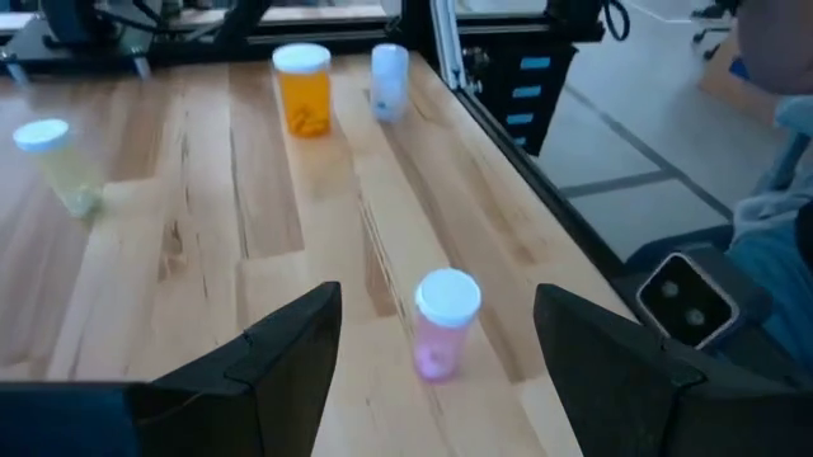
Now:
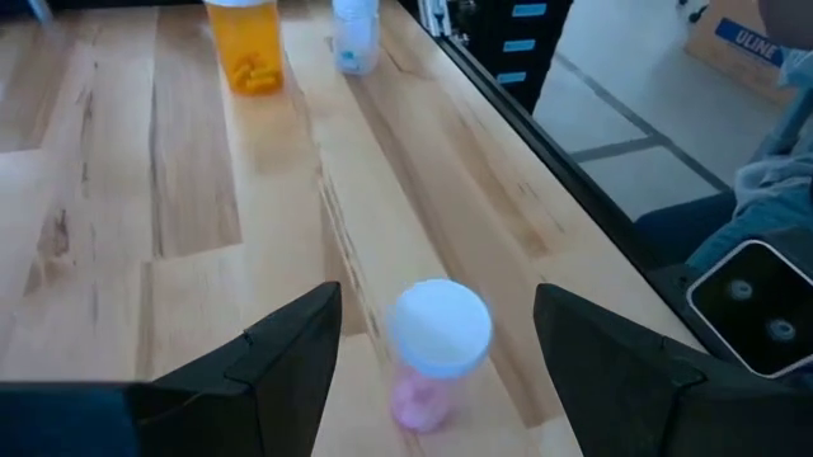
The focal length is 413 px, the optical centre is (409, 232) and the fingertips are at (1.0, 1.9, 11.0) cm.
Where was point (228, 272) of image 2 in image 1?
[296, 270]
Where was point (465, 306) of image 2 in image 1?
[464, 285]
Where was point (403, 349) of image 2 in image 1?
[421, 322]
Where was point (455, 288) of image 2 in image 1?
[459, 277]
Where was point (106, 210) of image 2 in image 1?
[205, 222]
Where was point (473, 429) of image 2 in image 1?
[473, 382]
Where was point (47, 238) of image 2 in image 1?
[167, 242]
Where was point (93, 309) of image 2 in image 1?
[204, 292]
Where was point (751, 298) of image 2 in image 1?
[677, 296]
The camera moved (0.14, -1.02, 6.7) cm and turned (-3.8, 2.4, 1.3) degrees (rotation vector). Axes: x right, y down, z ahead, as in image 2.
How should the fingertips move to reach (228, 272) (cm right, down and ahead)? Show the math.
In image 1: (296, 270)
Lens distortion: small
Corrected for the turn = (296, 270) rotated by (3.8, -2.4, -1.3) degrees = (278, 246)
Disparity in x = 278 - 228 = 50 px
Pixels from centre = 278 - 409 = -131 px
Depth = (focal length × move right - pixels from centre × move ahead) / disparity = (413 × 0.14 - (-131) × 6.7) / 50 = (57.82 - (-877.7)) / 50 = 935.52 / 50 = 18.7 cm
Right of the camera = (x - centre x) × depth / focal length = (228 - 409) × 18.7 / 413 = -8.2 cm
Down from the camera = (y - centre y) × depth / focal length = (272 - 232) × 18.7 / 413 = 1.8 cm
Offset = (right, down, depth) - fingertips = (-8.2, 1.8, 18.7) - (1.0, 1.9, 11.0) = (-9.2, -0.1, 7.7) cm
Between the fingers? no
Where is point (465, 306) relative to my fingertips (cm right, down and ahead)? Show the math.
In image 1: (464, 285)
Lens distortion: small
Corrected for the turn = (464, 285) rotated by (3.8, -2.4, -1.3) degrees = (447, 256)
Disparity in y = 256 - 306 = -50 px
Pixels from centre = 256 - 232 = 24 px
Depth = (focal length × move down - pixels from centre × move ahead) / disparity = (413 × (-1.02) - 24 × 6.7) / (-50) = (-421.26 - 160.8) / (-50) = -582.06 / (-50) = 11.6 cm
Right of the camera = (x - centre x) × depth / focal length = (465 - 409) × 11.6 / 413 = 1.6 cm
Down from the camera = (y - centre y) × depth / focal length = (306 - 232) × 11.6 / 413 = 2.1 cm
Offset = (right, down, depth) - fingertips = (1.6, 2.1, 11.6) - (1.0, 1.9, 11.0) = (0.6, 0.2, 0.6) cm
Between the fingers? maybe
